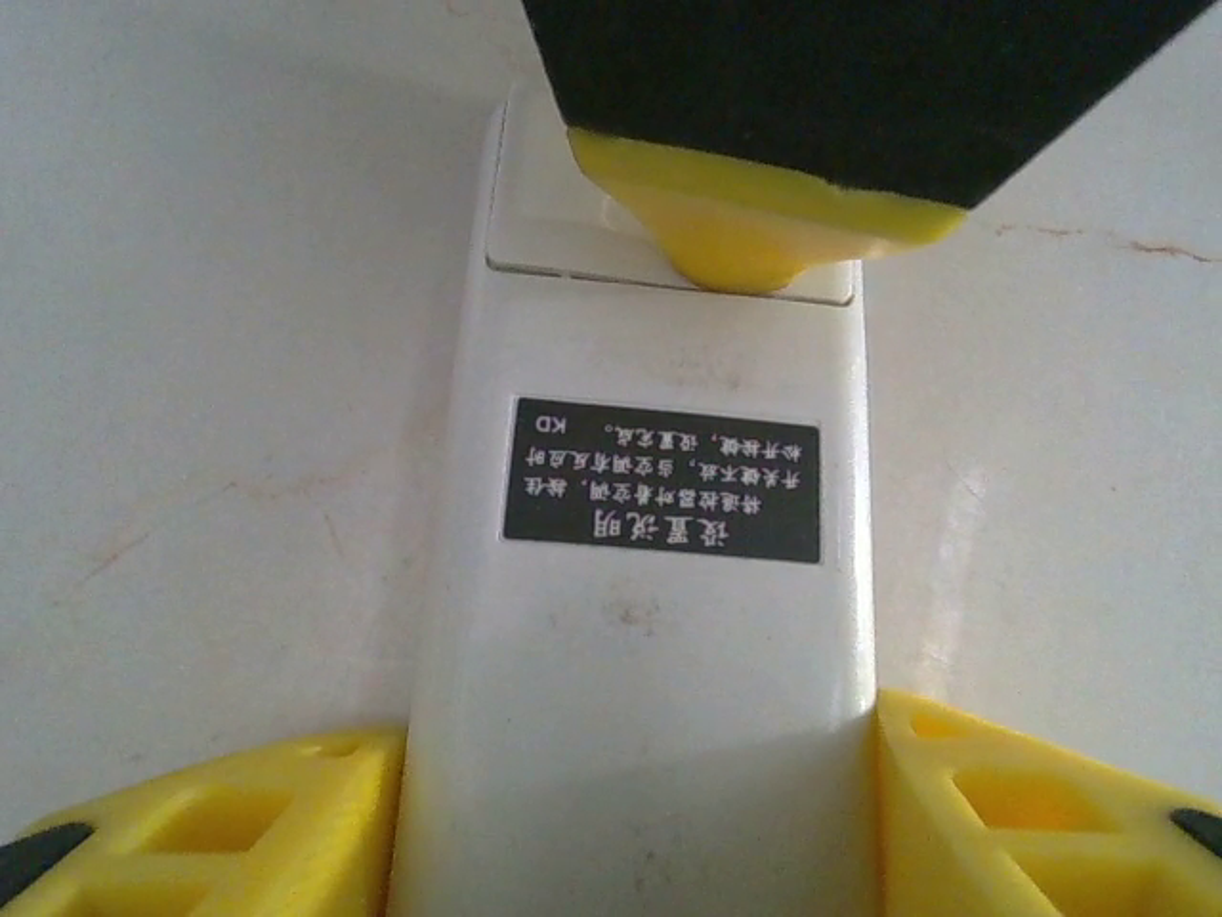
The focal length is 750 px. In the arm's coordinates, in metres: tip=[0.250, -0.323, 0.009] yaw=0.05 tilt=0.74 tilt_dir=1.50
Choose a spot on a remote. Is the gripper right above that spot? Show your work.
Remote: at (648, 633)
Spot straight below the gripper: (624, 737)
Gap right in the image ≈ 0.001 m
Gap up in the image ≈ 0.011 m
Image right, in the arm's axes = (cos(yaw), sin(yaw)) = (cos(0.05), sin(0.05)) = (0.999, 0.050)
Image up, in the arm's axes = (-sin(yaw), cos(yaw)) = (-0.050, 0.999)
Move = gap right · image right + gap up · image up = 0.001 · (0.999, 0.050) + 0.011 · (-0.050, 0.999) = (0.000, 0.011) m
Goal = tip + move = (0.250, -0.323) + (0.000, 0.011) = (0.250, -0.312) m
Length of the move = √(0.000² + 0.011²) = 0.011 m
Lined up (within 0.02 m)? 0.011 < 0.02, so yes
